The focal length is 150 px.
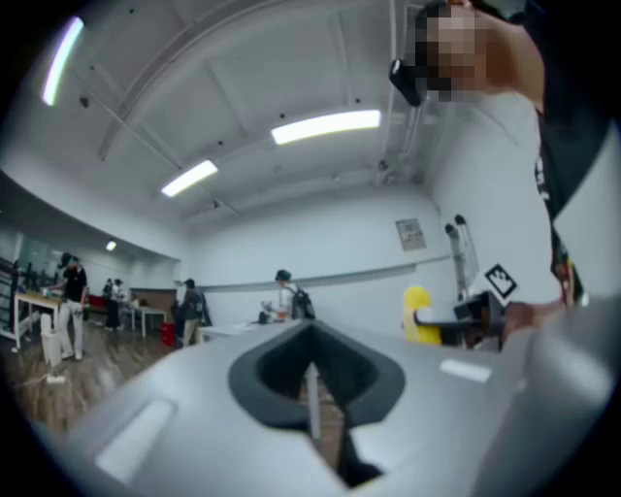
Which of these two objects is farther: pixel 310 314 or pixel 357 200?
pixel 357 200

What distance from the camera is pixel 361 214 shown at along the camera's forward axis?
2480mm

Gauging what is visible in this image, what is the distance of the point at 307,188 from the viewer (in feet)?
8.828

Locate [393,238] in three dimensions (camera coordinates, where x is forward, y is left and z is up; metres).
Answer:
(2.241, -1.363, 0.158)

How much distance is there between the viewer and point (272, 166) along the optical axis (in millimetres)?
2359

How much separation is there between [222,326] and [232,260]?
4.489 ft

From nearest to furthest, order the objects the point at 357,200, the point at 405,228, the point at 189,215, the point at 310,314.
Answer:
the point at 310,314 < the point at 405,228 < the point at 357,200 < the point at 189,215

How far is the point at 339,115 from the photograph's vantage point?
1202 millimetres

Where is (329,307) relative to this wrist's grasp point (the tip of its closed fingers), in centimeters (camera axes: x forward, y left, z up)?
(215.7, -28.6, -91.3)

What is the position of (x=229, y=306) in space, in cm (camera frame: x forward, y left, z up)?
(269.6, 170.1, -121.9)

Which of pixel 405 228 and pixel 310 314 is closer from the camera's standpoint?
pixel 310 314

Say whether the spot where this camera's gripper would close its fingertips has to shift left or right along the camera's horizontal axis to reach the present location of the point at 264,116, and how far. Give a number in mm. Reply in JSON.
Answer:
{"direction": "left", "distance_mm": 670}

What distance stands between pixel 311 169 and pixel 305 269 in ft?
5.814

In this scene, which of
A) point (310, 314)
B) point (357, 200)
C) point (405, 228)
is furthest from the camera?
point (357, 200)

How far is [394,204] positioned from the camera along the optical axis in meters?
2.392

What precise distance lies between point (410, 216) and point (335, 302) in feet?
6.487

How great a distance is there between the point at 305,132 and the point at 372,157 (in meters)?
1.468

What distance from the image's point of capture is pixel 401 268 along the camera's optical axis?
2.160 meters

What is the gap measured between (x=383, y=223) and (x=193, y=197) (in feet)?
13.164

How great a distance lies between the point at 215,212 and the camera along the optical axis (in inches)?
116.88

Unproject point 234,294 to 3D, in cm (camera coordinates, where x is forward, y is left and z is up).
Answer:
(274.2, 158.7, -96.8)

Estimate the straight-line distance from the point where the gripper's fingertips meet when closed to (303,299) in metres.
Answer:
1.761

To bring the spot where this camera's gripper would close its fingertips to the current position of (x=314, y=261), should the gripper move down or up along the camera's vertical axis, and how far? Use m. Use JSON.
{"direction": "down", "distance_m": 0.178}

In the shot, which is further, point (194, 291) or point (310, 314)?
point (194, 291)

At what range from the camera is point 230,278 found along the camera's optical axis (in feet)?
8.959

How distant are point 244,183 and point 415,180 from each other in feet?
11.158

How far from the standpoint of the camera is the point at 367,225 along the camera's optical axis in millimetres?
2402
